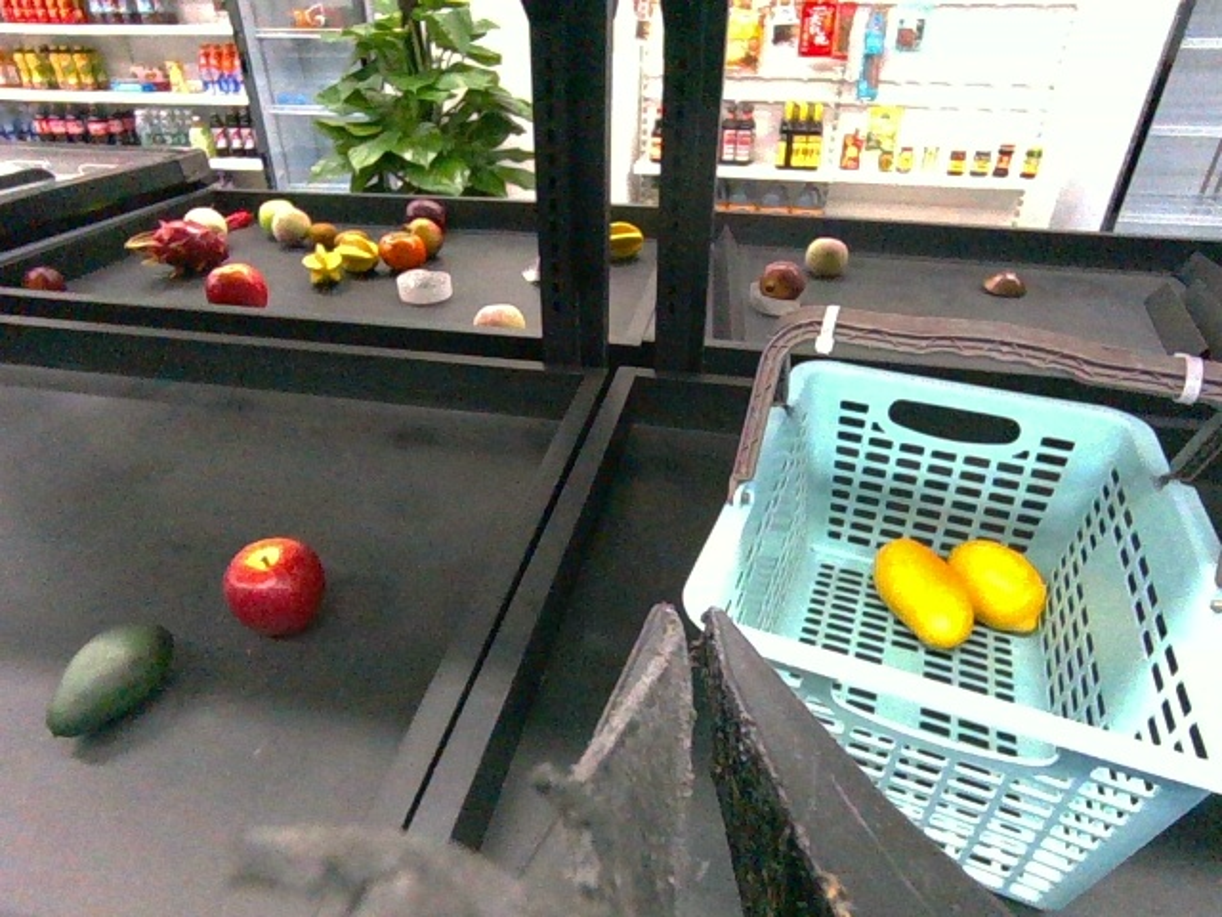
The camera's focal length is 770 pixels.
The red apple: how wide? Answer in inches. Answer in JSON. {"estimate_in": 3.2}
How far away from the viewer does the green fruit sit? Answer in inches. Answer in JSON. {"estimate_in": 22.1}
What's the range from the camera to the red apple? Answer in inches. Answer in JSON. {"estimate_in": 24.5}
